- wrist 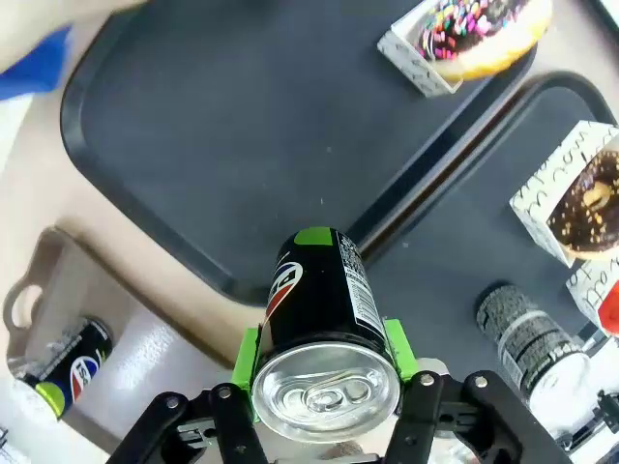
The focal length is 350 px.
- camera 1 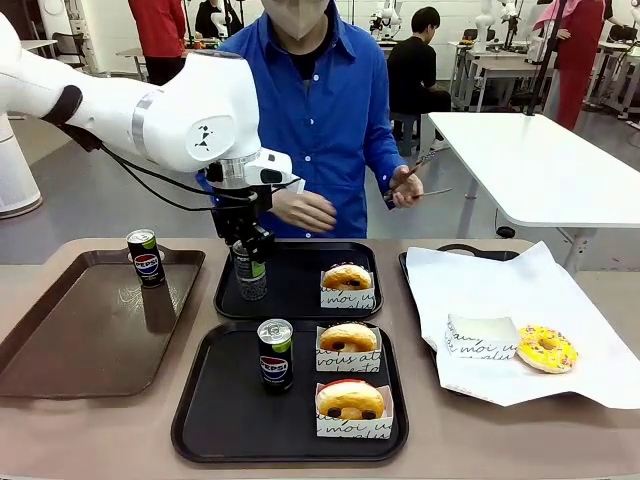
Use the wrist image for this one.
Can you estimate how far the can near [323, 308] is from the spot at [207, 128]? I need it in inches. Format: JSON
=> {"value_in": 6.9}
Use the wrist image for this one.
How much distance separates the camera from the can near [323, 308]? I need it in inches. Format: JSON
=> {"value_in": 4.7}
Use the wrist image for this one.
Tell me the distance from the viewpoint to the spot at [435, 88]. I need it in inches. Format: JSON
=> {"value_in": 7.6}
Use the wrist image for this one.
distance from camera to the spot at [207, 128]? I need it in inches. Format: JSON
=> {"value_in": 9.3}
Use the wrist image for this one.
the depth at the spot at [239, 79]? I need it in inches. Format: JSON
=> {"value_in": 8.8}
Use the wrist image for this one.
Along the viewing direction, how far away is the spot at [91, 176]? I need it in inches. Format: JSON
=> {"value_in": 9.6}
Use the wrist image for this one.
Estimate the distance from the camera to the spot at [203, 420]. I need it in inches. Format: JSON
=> {"value_in": 3.5}
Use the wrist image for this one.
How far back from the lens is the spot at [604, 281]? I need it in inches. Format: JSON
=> {"value_in": 9.2}
